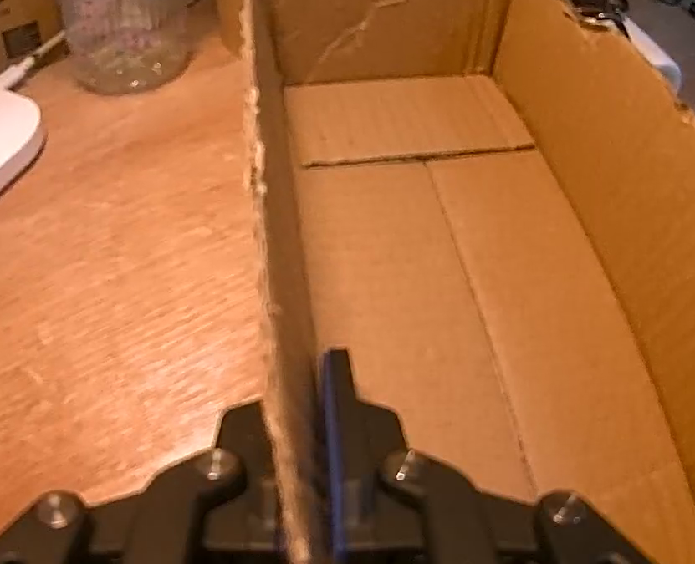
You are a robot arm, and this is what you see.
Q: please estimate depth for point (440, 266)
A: Roughly 17.3 centimetres.
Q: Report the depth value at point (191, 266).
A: Roughly 16.6 centimetres.
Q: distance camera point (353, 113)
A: Roughly 21.5 centimetres.
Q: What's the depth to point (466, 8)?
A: Roughly 20.5 centimetres.
